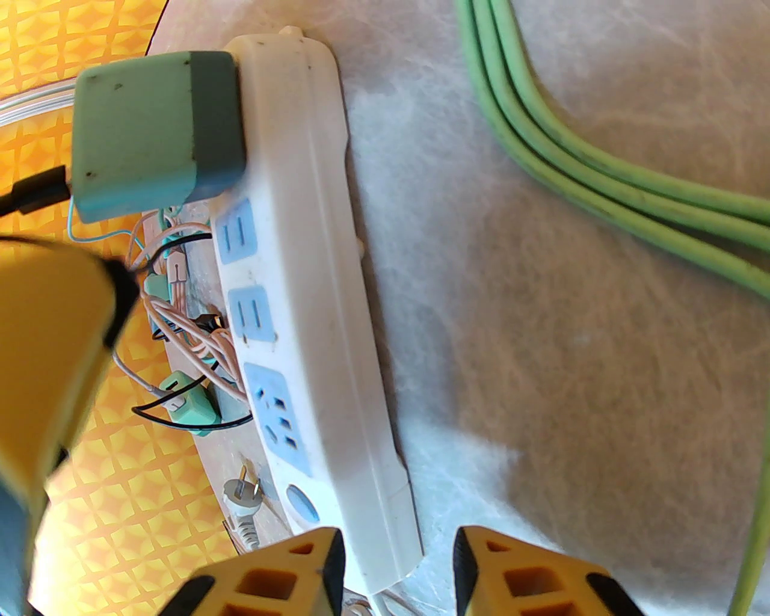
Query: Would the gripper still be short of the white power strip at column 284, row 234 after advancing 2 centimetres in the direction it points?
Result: yep
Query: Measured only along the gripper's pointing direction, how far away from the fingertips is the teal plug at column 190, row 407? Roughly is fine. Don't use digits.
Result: sixteen centimetres
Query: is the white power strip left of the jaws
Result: yep
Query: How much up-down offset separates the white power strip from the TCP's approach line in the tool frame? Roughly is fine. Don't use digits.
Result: up by six centimetres
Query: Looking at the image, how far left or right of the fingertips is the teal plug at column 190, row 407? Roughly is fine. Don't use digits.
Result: left by fifteen centimetres
